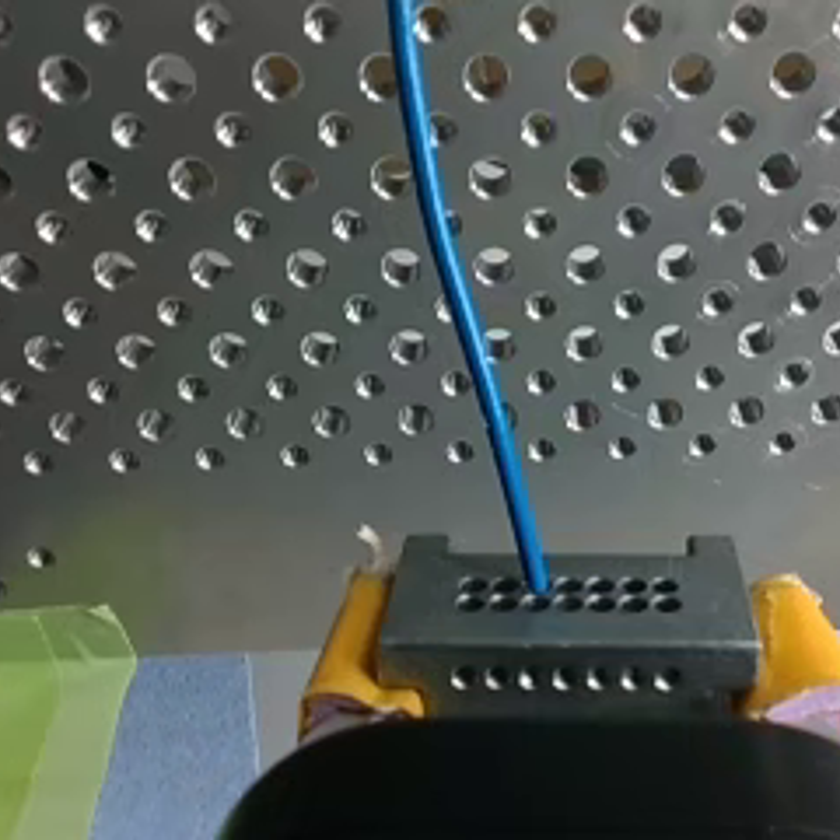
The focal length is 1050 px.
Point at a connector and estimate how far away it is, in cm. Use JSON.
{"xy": [561, 617], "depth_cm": 11.7}
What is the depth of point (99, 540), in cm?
26.9
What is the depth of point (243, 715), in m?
0.47
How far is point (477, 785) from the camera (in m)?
0.08
